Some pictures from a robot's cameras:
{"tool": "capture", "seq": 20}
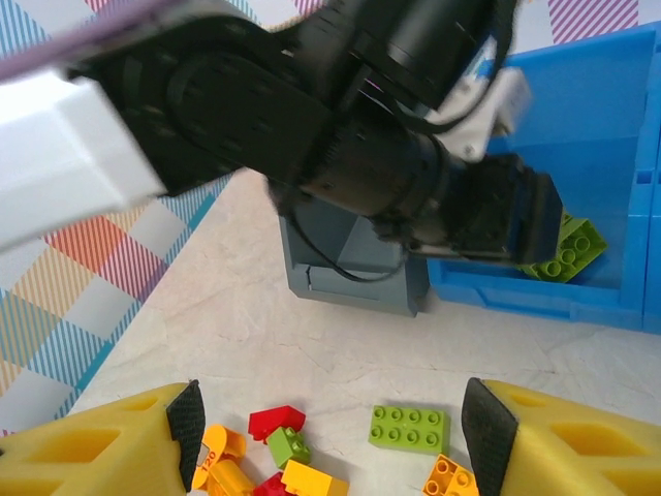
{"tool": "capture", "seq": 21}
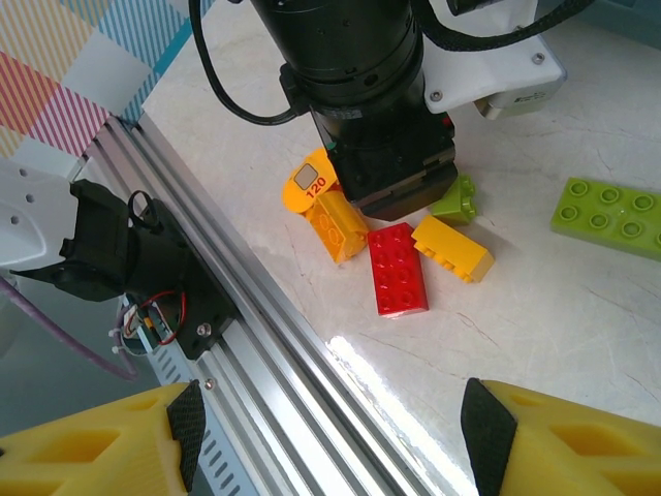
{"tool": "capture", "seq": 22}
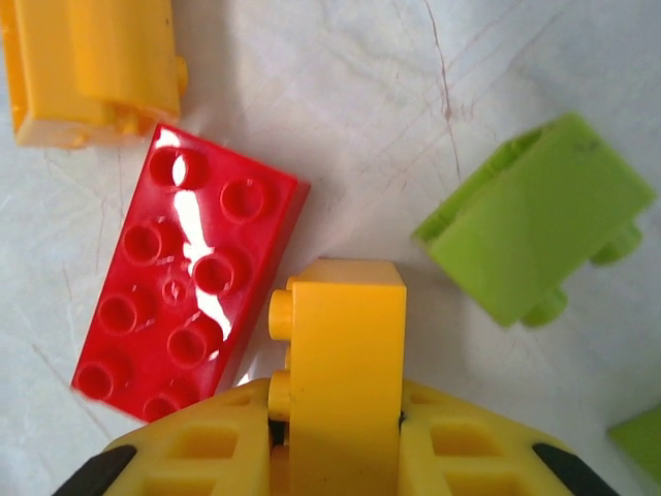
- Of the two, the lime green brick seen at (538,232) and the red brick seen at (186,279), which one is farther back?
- the red brick
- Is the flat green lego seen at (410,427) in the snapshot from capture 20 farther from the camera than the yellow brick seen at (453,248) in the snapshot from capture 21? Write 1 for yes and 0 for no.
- 1
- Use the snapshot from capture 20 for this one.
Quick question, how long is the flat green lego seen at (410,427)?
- 6.5 cm
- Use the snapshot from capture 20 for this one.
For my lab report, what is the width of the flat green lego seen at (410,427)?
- 3.3 cm
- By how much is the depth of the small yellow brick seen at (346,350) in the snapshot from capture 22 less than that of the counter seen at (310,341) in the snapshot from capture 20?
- 39.7 cm
